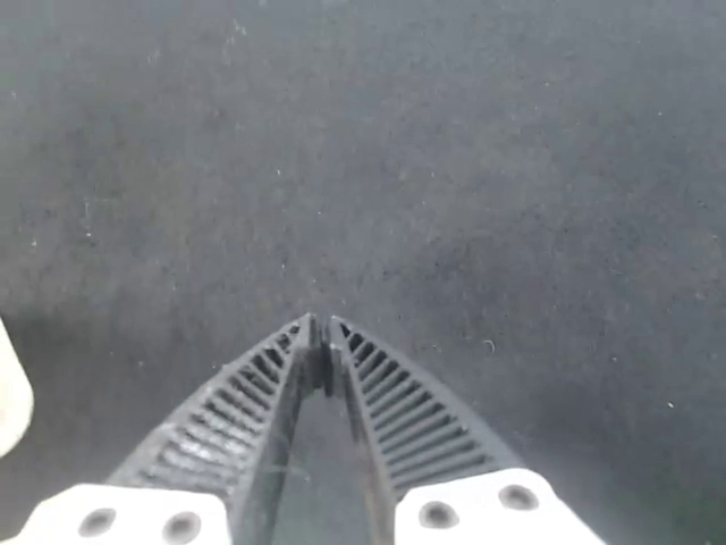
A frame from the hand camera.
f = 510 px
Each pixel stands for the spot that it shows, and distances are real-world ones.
1. Measure pixel x=125, y=509 to pixel x=473, y=136, straight line.
0.175 m.
2. Measure pixel x=632, y=248 to pixel x=290, y=285, straight line.
0.124 m.
3. Measure pixel x=716, y=119 to pixel x=258, y=112, straight line.
0.181 m.
4. Farther one, pixel x=125, y=509 or pixel x=632, y=248?
Pixel x=632, y=248.
5. Out of pixel x=290, y=285 and pixel x=408, y=378, which is closer in?
Pixel x=408, y=378.
